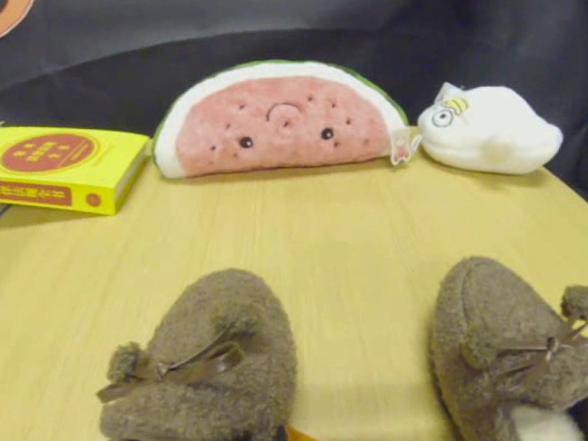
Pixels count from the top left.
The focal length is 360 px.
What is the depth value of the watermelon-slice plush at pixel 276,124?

Looks like 385 mm.

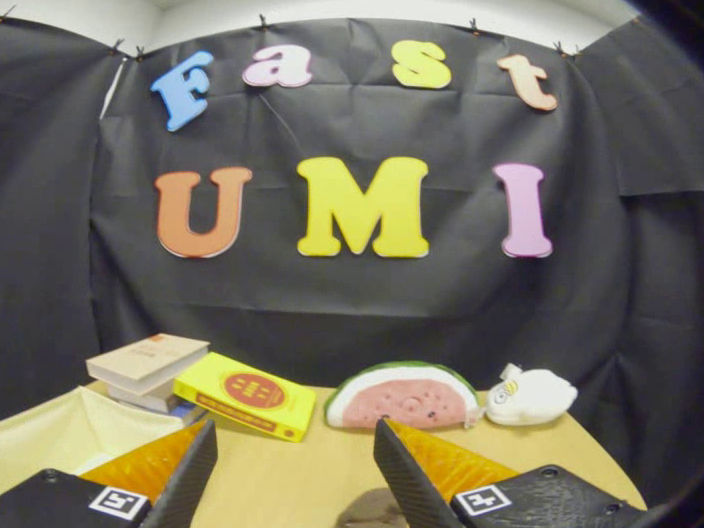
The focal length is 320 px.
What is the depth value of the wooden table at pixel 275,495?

Looks like 326 mm.

